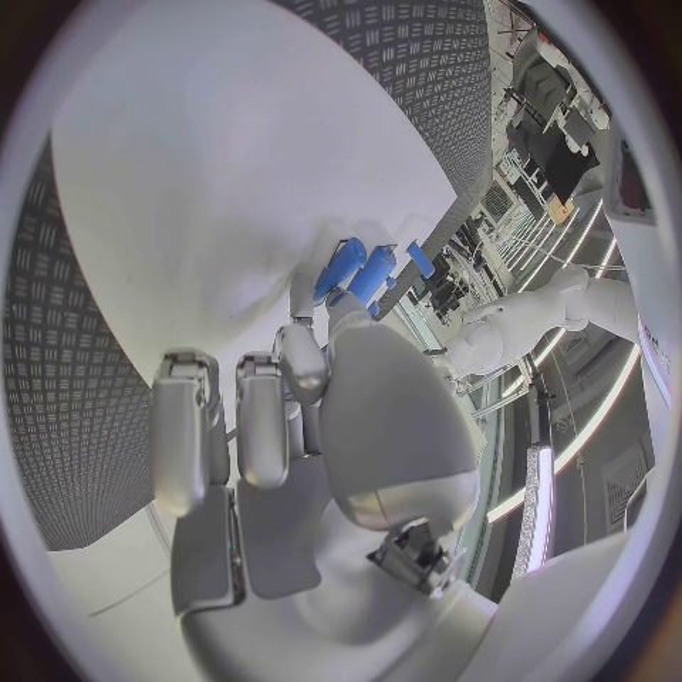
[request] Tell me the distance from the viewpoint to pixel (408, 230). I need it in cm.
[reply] 19.3 cm
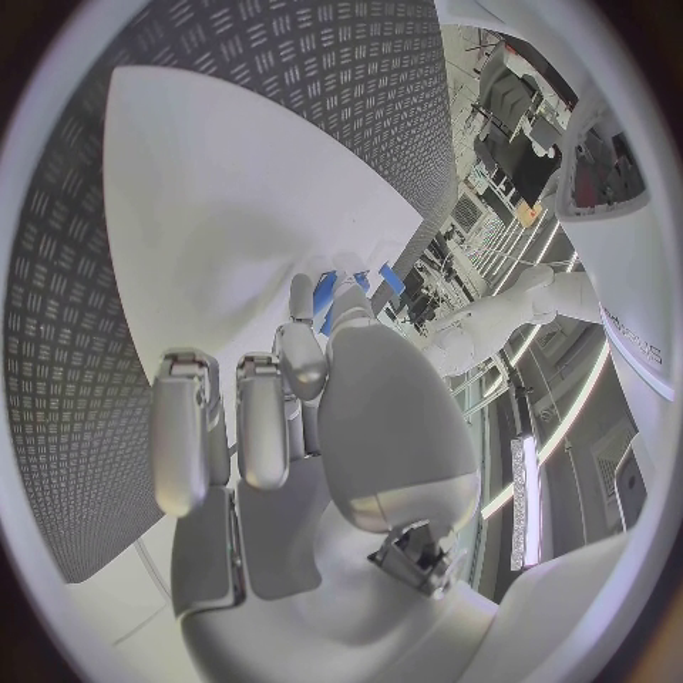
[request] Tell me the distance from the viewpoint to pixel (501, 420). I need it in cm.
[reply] 179.7 cm
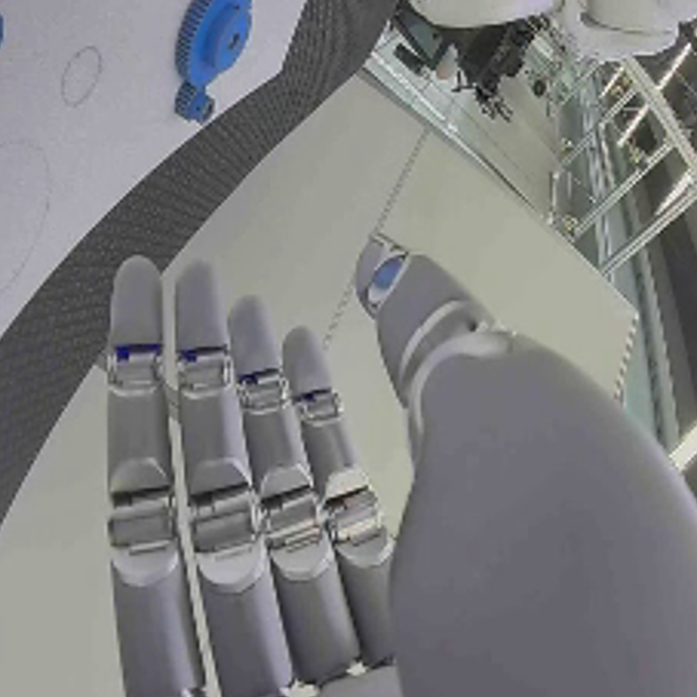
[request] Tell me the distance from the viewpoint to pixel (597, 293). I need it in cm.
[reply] 113.4 cm
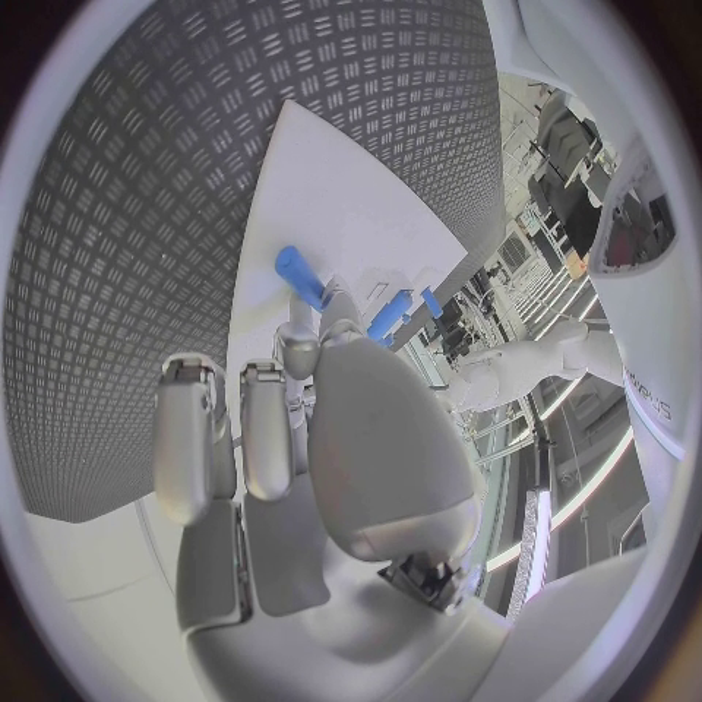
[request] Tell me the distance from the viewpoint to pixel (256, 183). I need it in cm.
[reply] 6.5 cm
